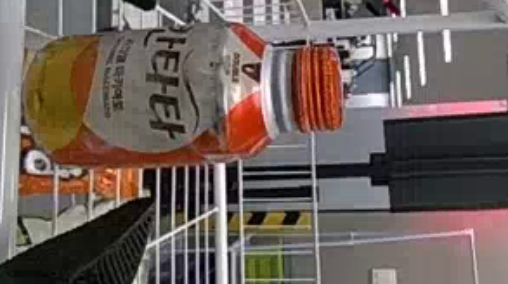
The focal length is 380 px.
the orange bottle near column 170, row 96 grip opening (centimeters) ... 5.8
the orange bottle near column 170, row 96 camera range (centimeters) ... 14.4
